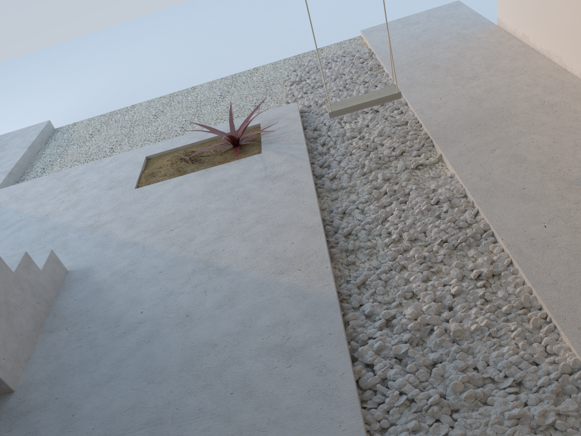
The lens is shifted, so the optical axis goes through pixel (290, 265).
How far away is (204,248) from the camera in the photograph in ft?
9.72

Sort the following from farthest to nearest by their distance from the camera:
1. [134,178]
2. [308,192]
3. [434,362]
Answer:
1. [134,178]
2. [308,192]
3. [434,362]

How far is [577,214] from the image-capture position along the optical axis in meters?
2.42

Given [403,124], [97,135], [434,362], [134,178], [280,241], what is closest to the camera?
[434,362]

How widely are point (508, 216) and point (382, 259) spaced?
668mm

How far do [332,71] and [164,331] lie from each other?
132 inches

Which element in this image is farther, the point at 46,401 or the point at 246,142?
the point at 246,142

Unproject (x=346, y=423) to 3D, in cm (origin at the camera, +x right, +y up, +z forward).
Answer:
(21, -58, 184)

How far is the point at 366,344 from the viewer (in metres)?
2.18

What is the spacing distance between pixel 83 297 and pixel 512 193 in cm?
247

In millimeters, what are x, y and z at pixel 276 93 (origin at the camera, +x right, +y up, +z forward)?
(-141, 1664, 4866)

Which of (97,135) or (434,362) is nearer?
(434,362)

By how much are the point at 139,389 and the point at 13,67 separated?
1411 centimetres

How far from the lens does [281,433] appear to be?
188 centimetres

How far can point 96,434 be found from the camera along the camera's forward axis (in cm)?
212

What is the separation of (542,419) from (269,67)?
4.78 meters

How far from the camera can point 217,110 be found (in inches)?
194

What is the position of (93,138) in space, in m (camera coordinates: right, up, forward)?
(-2.09, 1.35, 5.32)

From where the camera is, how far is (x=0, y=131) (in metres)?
8.88

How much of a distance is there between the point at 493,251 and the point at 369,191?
36.2 inches

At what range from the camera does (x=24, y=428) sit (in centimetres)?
225

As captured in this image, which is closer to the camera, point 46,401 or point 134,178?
point 46,401

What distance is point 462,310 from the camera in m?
2.19
